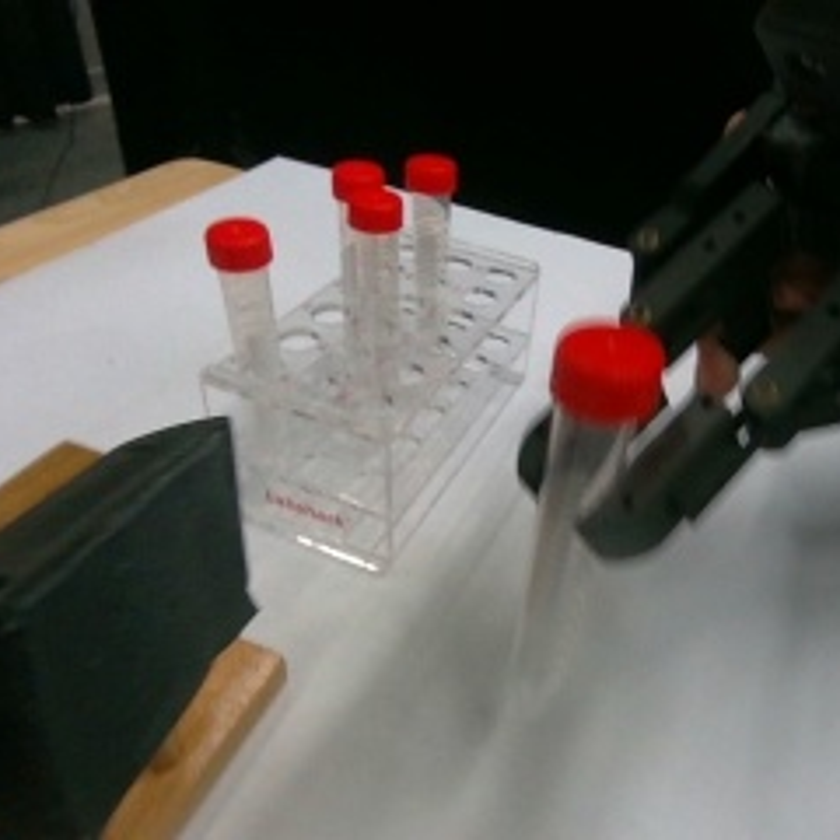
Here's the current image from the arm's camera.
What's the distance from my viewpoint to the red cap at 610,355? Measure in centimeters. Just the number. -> 14.2
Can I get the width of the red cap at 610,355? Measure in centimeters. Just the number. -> 1.9
